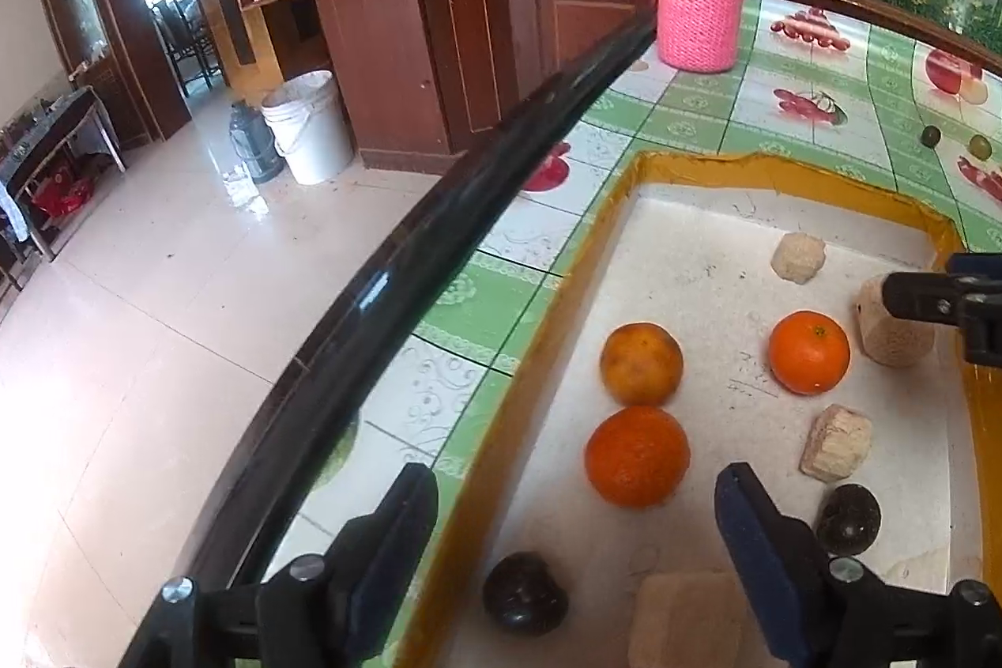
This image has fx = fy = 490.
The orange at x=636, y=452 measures 3.5 centimetres across.
